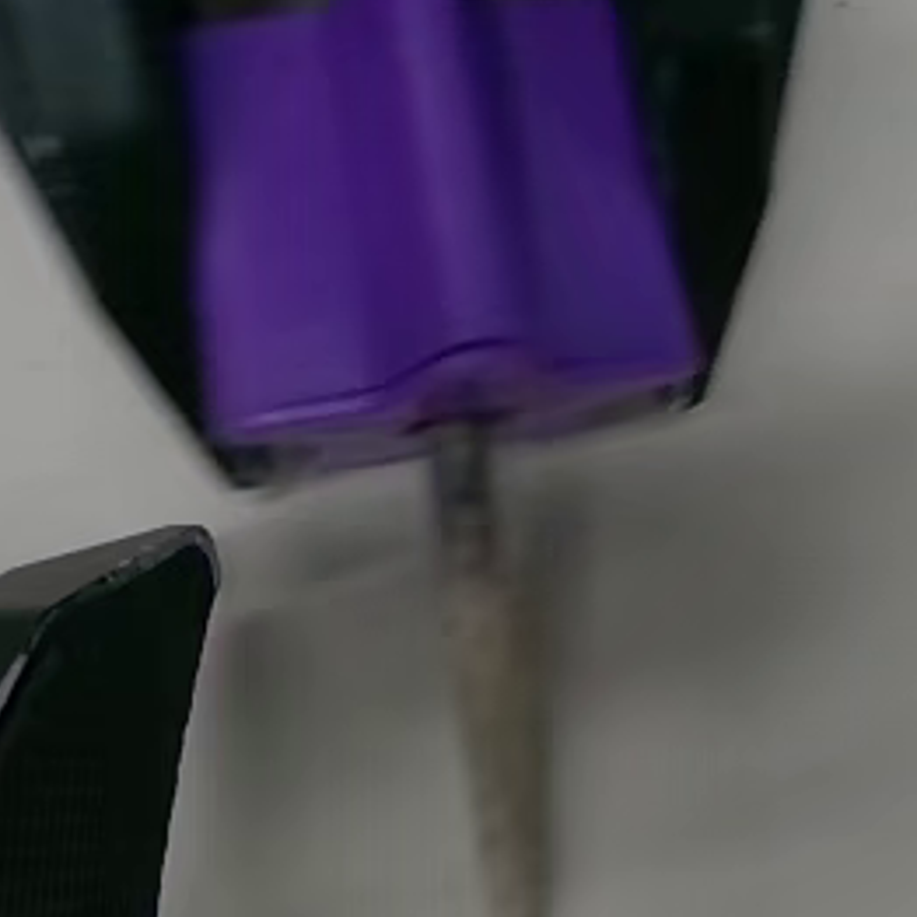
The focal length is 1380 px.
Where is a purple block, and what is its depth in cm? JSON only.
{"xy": [432, 239], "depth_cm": 8.2}
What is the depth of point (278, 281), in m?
0.087
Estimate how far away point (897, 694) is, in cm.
10.7
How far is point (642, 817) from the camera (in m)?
0.104
